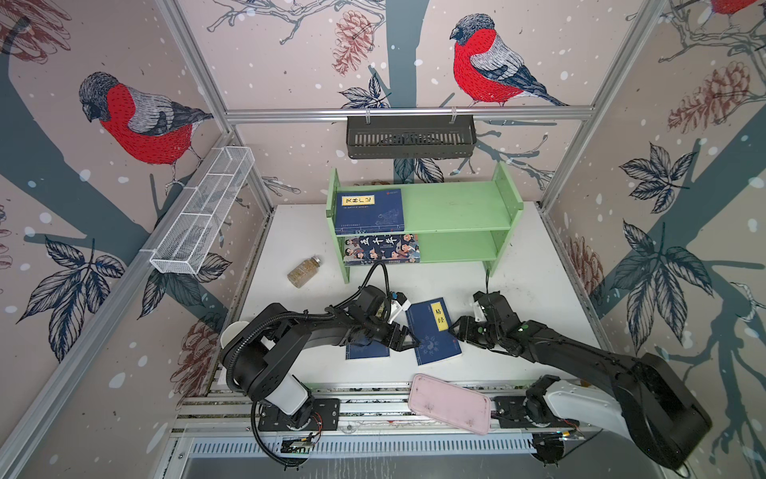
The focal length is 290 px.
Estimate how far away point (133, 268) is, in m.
0.61
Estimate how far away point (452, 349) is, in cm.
83.4
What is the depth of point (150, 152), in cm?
69.6
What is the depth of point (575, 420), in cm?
58.2
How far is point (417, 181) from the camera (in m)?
1.19
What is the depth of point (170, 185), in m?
0.75
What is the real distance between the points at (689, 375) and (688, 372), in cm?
0.8
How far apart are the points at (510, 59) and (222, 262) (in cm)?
109.8
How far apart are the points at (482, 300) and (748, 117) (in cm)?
60.4
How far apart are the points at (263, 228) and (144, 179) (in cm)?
55.3
